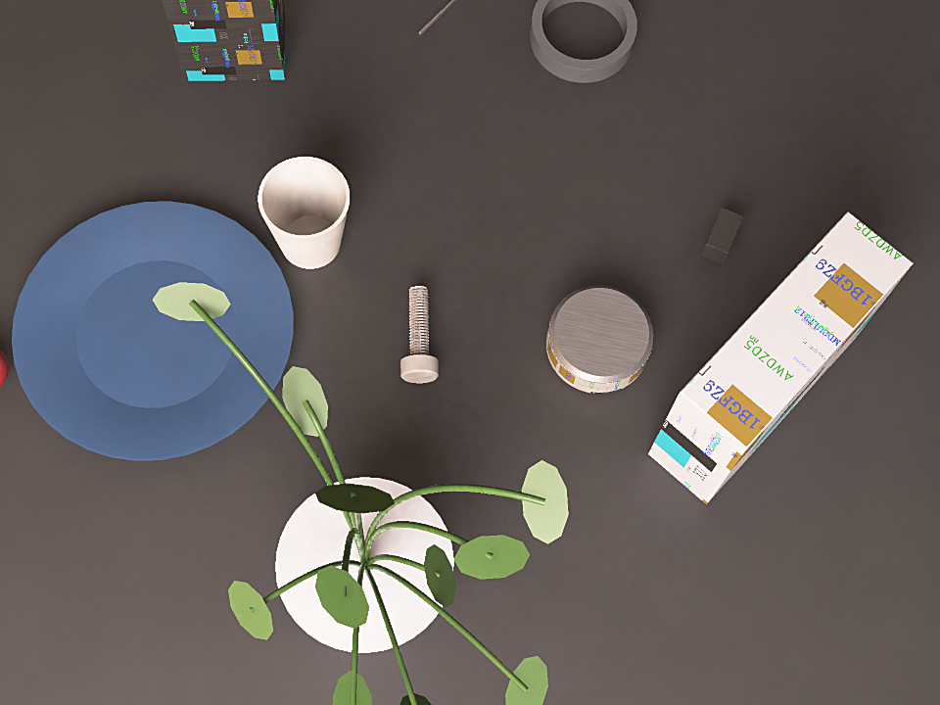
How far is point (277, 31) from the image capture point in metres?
1.25

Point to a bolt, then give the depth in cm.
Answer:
(418, 354), 119.5 cm

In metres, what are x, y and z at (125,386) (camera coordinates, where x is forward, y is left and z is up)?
(1.205, 0.279, -0.027)

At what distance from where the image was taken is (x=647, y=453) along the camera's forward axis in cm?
120.4

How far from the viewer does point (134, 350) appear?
1216 mm

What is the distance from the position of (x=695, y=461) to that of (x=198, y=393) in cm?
40.1

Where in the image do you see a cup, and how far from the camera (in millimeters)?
(305,210), 1256 millimeters

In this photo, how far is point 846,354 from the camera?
4.071 ft

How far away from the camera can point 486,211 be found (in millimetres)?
1276

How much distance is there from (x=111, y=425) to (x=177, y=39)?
32.9 centimetres

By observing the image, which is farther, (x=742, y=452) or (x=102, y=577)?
(x=102, y=577)

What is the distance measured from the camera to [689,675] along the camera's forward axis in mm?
1143

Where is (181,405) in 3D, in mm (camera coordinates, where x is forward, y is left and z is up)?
(1199, 232, -43)

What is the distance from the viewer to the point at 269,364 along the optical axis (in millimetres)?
1204

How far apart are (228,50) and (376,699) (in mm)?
554

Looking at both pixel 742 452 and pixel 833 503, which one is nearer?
pixel 742 452

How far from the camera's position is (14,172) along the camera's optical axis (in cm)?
127.3

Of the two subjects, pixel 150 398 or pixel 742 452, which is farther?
pixel 150 398

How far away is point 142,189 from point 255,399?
22.2cm
